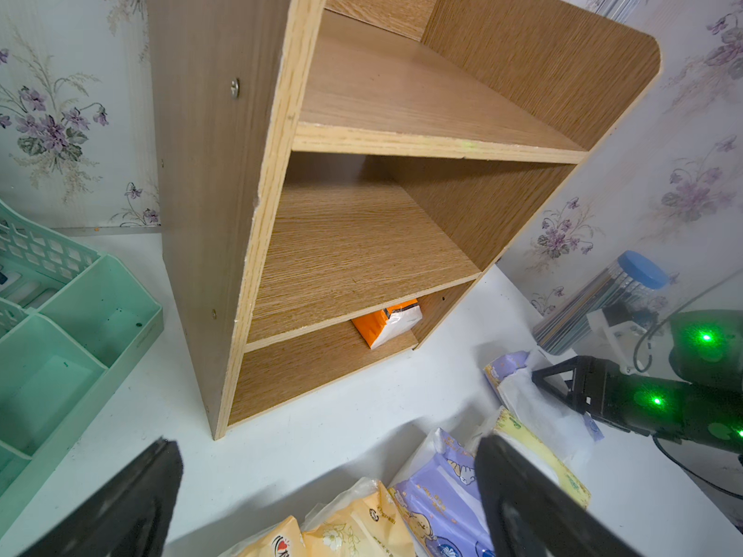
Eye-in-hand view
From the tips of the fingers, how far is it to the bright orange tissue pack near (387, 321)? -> 32.7 cm
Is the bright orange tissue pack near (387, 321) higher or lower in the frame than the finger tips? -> higher
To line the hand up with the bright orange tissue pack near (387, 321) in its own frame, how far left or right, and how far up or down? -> 7.6 cm right; 15.0 cm down
